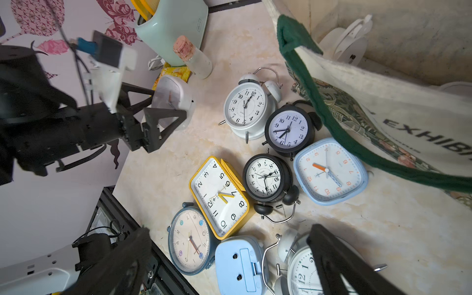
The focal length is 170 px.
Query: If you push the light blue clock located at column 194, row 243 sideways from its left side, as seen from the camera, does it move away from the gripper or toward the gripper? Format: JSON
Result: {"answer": "toward the gripper"}
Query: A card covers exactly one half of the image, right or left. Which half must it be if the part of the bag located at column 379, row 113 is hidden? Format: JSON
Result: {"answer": "right"}
